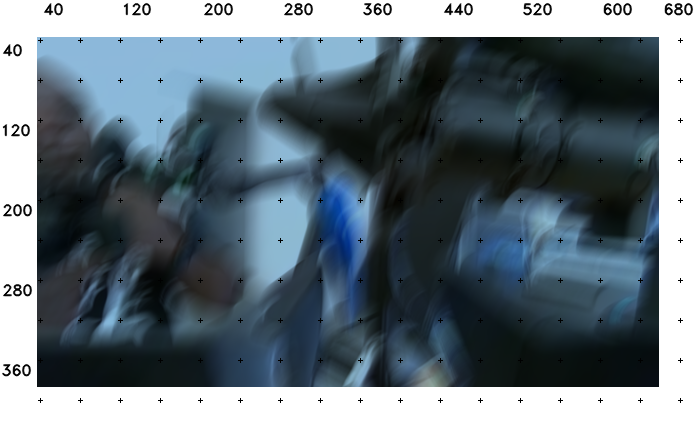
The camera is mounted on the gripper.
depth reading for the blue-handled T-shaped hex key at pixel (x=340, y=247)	10 centimetres
